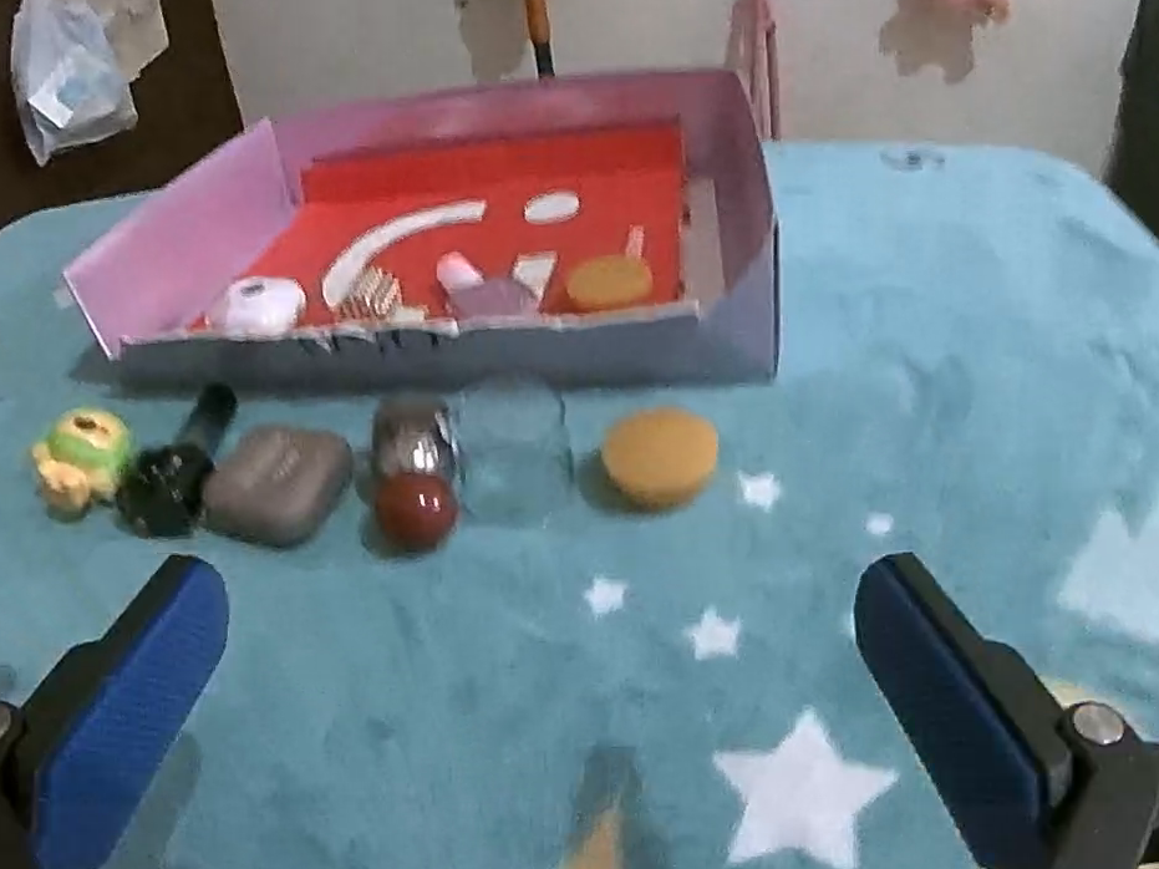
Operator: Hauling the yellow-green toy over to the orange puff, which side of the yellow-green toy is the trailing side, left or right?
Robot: left
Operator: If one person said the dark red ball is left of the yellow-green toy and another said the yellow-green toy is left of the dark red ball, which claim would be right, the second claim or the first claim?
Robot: the second claim
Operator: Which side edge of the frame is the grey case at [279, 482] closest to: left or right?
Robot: left
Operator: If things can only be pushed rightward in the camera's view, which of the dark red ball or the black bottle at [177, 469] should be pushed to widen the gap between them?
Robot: the dark red ball
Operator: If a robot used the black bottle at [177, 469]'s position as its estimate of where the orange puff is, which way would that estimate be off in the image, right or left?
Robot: left
